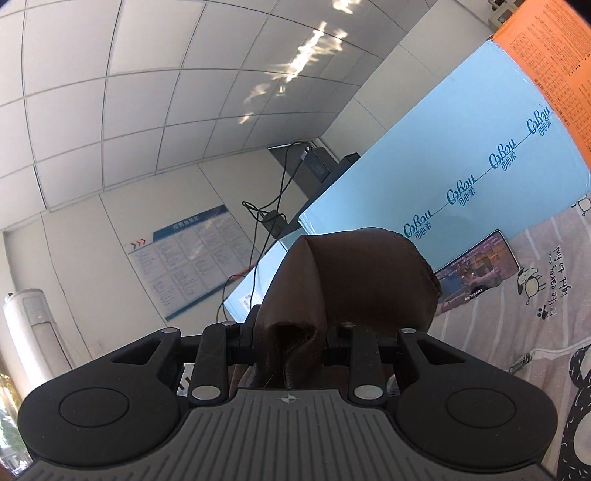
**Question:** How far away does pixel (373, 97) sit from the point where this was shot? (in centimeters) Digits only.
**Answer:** 360.8

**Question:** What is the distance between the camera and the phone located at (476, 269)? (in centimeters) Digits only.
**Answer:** 33.2

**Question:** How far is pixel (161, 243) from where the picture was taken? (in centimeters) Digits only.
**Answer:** 238.8

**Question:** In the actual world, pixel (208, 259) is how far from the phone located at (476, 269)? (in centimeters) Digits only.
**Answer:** 243.7

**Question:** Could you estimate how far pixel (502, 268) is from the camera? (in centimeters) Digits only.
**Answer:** 29.6

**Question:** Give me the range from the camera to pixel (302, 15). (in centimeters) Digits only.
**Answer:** 184.3

